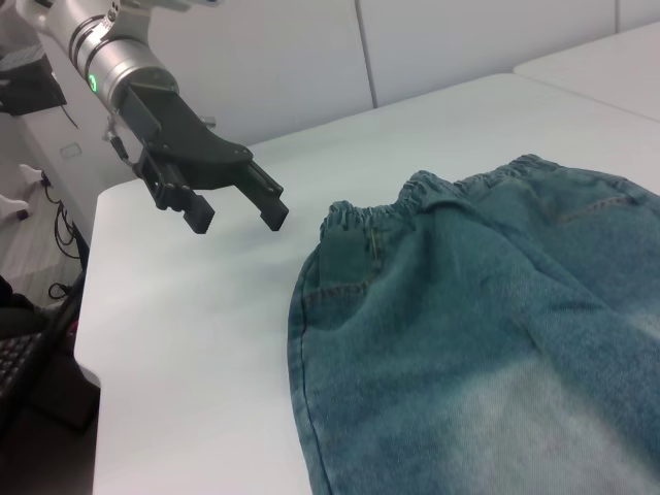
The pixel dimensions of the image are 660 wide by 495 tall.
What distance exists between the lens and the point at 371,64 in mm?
838

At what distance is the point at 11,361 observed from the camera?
0.70m

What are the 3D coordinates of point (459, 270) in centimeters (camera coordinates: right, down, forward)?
(8.5, 1.5, 43.4)

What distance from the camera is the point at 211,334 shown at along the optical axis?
0.47 metres

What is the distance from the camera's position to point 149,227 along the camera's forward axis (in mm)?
684

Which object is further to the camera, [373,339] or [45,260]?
[45,260]

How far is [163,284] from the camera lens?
55.8 centimetres

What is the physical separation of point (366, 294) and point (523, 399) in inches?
5.67

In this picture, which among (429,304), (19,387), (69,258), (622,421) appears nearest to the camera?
(622,421)

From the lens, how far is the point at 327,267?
18.88 inches

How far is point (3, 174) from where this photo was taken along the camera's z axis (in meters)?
2.95

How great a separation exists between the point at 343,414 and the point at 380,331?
71 mm

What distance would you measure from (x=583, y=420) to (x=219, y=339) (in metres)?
0.26

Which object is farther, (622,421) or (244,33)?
(244,33)

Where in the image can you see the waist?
(433, 195)

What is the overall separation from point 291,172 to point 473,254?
1.137 feet

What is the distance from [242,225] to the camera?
2.070 ft

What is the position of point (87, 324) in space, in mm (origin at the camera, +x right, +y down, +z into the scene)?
(-209, 63, 526)
